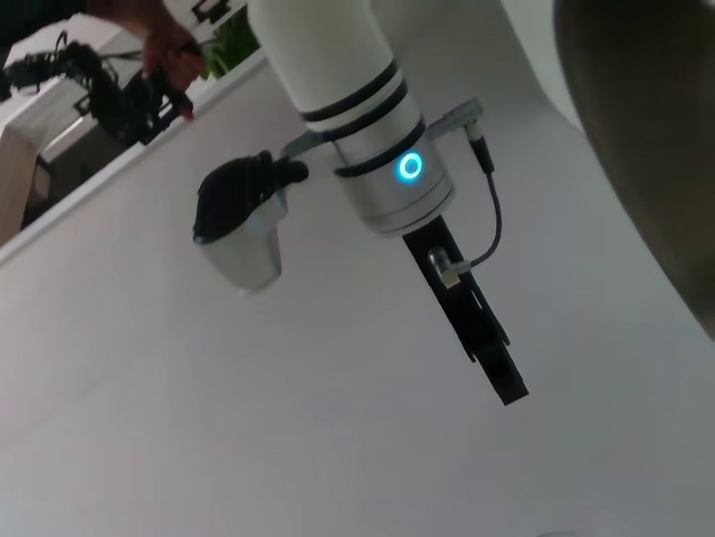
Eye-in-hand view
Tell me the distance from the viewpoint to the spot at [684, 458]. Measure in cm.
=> 49.9cm
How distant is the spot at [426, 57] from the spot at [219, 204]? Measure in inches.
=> 28.6in
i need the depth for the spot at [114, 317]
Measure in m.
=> 1.071m
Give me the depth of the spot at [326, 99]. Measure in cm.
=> 35.2cm
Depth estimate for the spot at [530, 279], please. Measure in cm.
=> 67.7cm
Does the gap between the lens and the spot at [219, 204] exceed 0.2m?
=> yep
